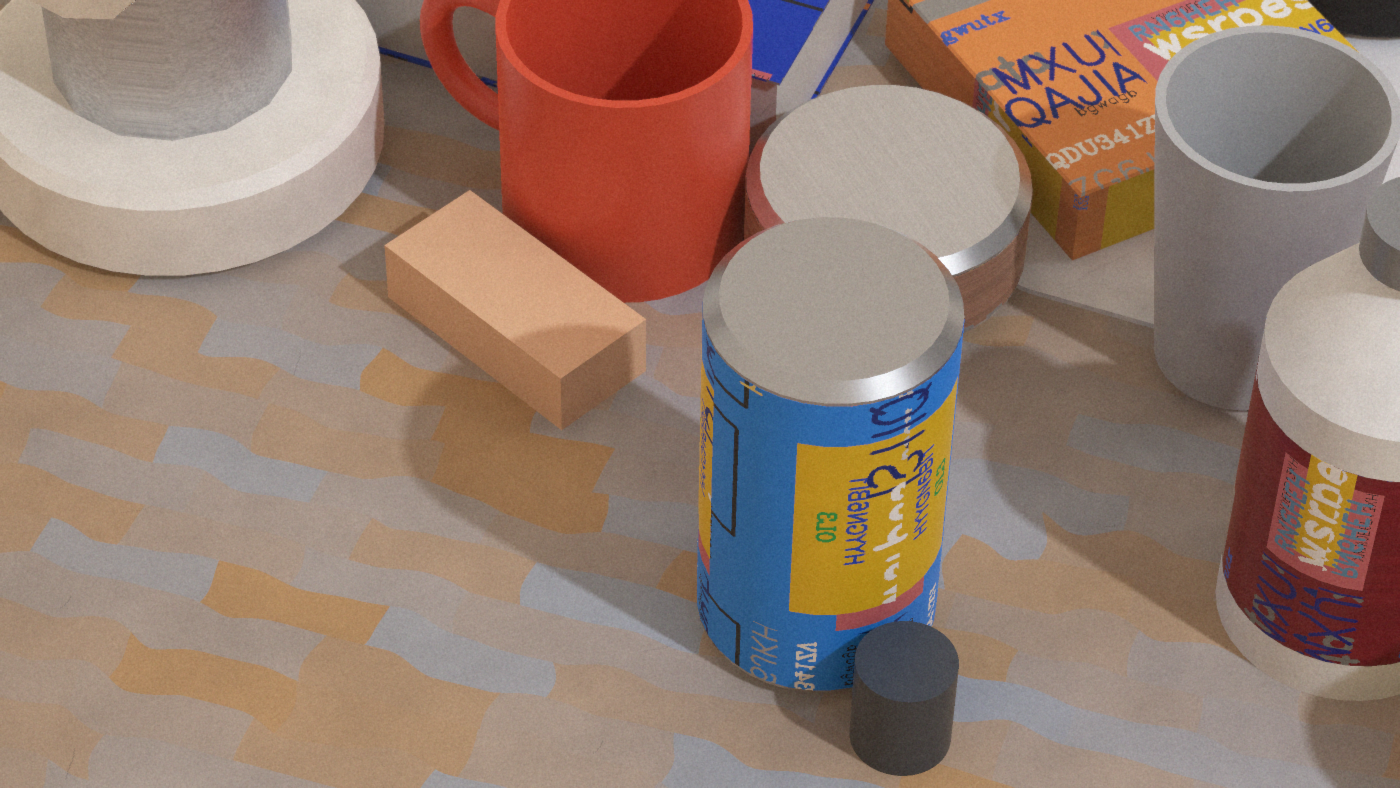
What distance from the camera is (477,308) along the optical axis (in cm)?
101.8

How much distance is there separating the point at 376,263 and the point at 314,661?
154 millimetres

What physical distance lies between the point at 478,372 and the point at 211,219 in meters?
0.091

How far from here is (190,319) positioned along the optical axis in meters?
1.044

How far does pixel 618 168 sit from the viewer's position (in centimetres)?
101.1

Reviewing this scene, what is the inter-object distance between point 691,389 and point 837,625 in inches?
4.95

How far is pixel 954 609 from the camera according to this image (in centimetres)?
97.1

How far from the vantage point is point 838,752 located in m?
0.937

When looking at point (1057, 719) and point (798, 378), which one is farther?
point (1057, 719)

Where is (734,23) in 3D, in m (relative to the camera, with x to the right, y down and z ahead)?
(0.010, -0.109, 1.035)

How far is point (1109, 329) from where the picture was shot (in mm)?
1046

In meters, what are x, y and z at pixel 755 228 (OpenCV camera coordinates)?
(0.016, -0.049, 1.034)

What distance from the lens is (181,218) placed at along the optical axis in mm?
1034

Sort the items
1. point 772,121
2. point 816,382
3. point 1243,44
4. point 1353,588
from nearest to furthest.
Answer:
point 816,382 → point 1353,588 → point 1243,44 → point 772,121

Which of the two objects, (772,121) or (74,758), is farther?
(772,121)

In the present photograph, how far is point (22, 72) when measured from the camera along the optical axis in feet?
3.496

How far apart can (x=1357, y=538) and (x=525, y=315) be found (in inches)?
10.00

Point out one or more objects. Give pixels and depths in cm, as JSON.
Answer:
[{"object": "cylinder", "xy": [903, 698], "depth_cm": 91.0}, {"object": "mug", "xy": [612, 160], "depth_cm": 100.9}]
